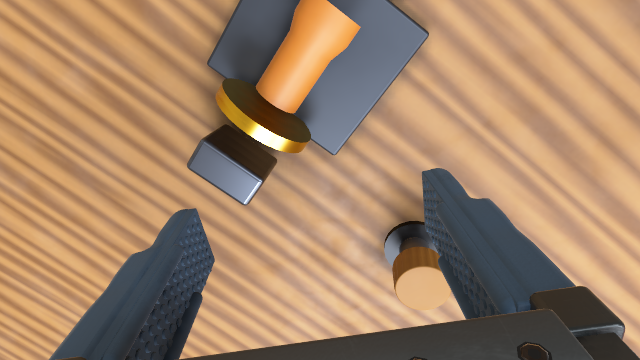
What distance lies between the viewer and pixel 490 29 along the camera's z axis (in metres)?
0.262

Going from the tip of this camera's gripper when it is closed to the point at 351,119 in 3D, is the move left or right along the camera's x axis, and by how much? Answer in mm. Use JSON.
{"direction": "right", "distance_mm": 29}

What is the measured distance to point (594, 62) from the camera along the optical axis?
26.2cm

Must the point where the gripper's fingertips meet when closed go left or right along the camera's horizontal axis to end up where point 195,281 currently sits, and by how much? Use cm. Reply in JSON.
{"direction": "left", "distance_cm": 4.5}

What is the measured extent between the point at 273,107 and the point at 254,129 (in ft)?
0.160

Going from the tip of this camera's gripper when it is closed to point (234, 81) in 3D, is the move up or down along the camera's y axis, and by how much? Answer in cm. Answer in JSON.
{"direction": "up", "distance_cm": 9.0}

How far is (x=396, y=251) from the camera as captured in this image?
0.337m

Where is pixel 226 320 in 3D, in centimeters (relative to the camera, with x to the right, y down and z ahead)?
(-10.8, 16.2, 40.7)

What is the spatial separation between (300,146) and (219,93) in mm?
67

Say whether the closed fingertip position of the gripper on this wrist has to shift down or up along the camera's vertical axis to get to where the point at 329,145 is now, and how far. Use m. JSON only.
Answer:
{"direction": "up", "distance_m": 0.045}

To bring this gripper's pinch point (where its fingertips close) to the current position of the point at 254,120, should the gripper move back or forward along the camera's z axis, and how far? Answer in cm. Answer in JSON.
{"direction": "forward", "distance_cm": 7.8}

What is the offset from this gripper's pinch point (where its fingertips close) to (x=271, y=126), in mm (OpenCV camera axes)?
(-30, -53, 88)

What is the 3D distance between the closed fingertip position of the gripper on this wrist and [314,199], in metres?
0.181

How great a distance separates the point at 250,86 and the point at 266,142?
0.222ft

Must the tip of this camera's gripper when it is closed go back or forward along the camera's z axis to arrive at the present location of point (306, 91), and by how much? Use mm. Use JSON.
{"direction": "forward", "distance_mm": 96}

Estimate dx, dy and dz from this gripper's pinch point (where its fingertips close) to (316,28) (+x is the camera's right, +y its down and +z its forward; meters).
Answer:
(0.001, -0.110, 0.067)

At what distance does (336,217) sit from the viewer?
0.338m

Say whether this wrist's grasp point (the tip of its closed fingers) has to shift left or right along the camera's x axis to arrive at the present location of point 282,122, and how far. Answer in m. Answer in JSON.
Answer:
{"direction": "left", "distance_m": 0.025}

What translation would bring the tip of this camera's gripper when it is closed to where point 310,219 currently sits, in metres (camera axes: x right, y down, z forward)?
(-0.006, 0.022, 0.189)

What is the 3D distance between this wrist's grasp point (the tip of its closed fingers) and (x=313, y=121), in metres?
0.154
